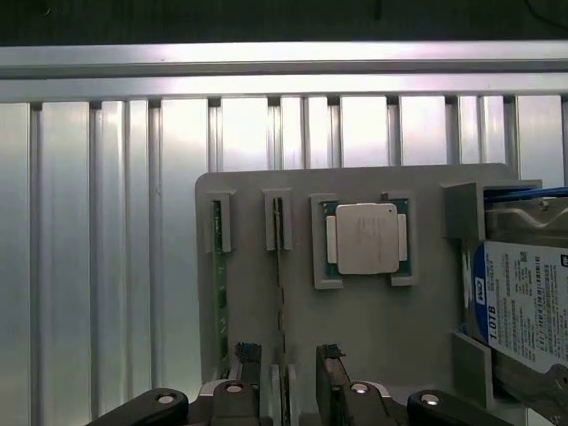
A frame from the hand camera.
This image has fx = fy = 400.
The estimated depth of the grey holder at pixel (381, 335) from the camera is 25.4 cm.
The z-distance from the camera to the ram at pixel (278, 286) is 24.5 cm.
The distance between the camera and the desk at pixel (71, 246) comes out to 25.4 cm.
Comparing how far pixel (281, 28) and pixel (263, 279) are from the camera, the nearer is pixel (263, 279).
